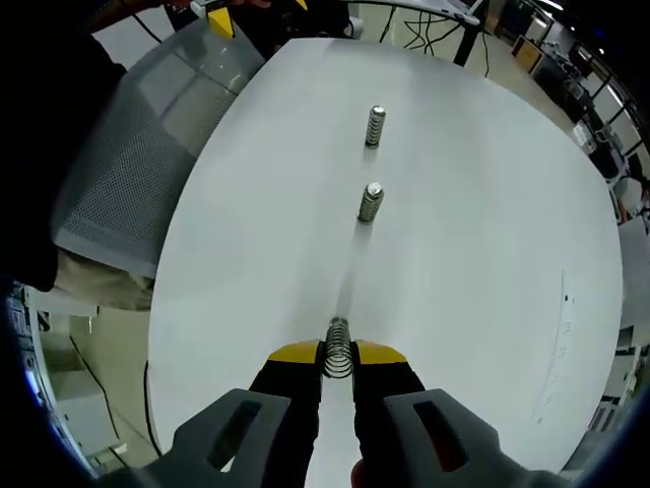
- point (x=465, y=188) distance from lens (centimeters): 21.6
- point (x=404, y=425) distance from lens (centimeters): 4.1
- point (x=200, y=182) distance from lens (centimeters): 22.5
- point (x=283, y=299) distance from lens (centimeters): 19.2
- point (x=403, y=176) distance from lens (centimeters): 21.9
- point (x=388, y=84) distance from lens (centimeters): 26.1
